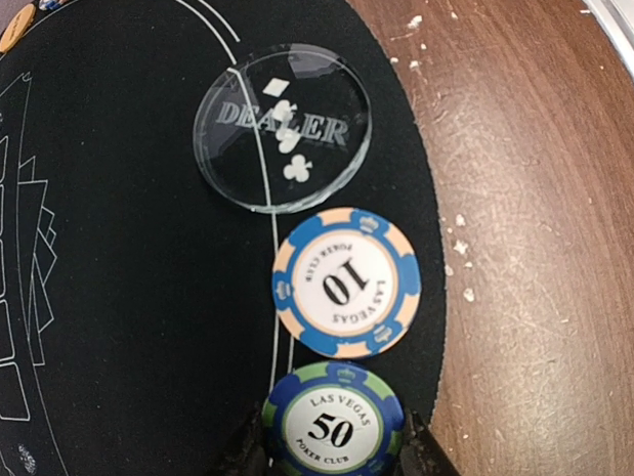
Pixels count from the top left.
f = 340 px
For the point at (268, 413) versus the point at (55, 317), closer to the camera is the point at (268, 413).
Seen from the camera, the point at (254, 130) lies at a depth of 110 mm.
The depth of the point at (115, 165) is 128 mm.
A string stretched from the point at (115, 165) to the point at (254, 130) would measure 68 mm.
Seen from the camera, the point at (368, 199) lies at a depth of 105 mm.
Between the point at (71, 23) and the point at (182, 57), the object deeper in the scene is the point at (71, 23).
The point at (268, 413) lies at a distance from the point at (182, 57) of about 141 mm.
